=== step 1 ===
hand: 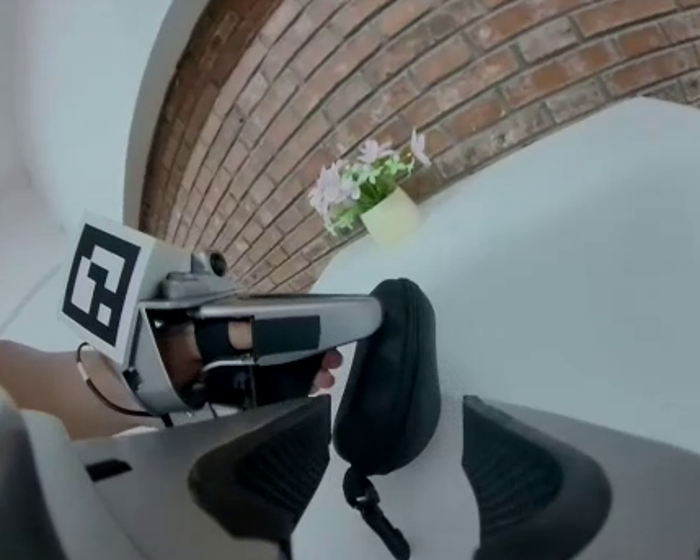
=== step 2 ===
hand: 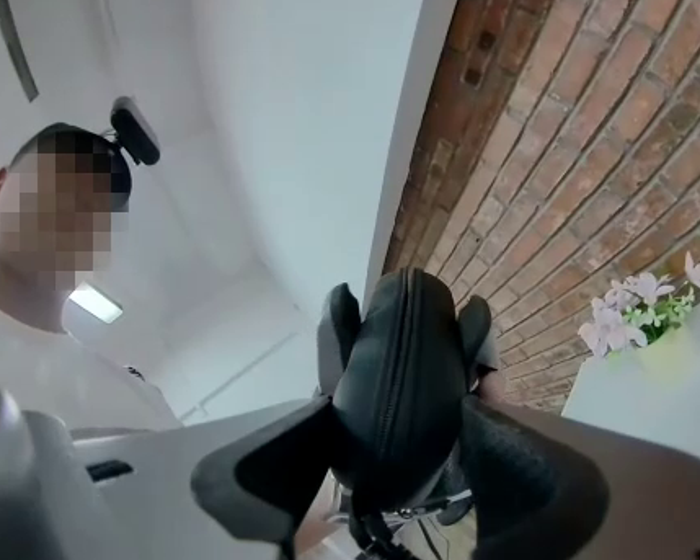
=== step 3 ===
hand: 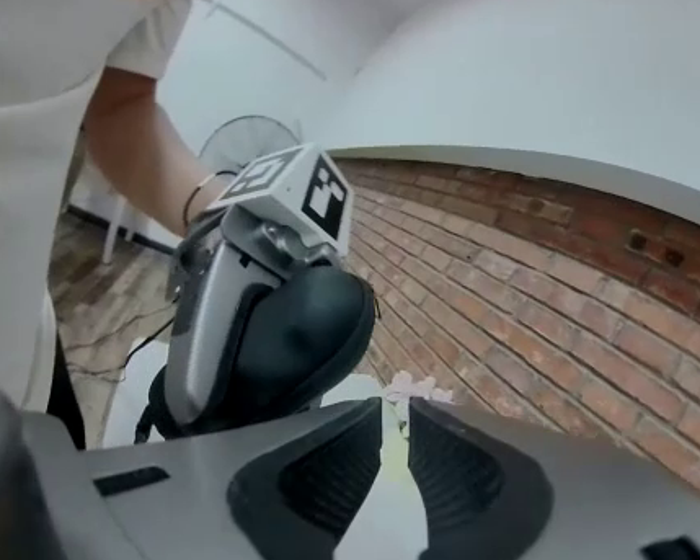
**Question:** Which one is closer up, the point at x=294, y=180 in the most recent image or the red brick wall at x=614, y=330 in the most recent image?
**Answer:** the point at x=294, y=180 in the most recent image

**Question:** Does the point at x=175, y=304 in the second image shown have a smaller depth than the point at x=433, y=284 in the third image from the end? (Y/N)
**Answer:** N

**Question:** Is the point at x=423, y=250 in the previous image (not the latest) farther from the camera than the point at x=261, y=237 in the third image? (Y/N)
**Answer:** Y

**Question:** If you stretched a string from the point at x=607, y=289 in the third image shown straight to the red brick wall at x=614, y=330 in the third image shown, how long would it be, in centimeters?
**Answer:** 7.8 centimeters

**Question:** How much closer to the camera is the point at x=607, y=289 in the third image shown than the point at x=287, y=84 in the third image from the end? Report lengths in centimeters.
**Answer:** 16.4 centimeters

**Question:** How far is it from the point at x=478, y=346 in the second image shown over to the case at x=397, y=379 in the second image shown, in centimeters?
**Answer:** 4.3 centimeters

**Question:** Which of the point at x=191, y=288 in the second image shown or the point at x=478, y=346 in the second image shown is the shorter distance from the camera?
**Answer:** the point at x=478, y=346 in the second image shown

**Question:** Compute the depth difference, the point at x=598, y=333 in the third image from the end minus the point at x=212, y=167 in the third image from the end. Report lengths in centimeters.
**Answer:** -59.2 centimeters

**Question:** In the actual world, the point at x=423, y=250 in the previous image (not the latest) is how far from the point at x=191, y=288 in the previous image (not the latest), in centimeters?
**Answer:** 261.6 centimeters

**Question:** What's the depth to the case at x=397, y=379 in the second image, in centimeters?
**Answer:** 9.4 centimeters

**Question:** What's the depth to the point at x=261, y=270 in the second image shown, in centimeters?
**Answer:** 294.5 centimeters

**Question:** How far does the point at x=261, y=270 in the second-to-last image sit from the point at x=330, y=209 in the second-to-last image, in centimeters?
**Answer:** 233.0 centimeters

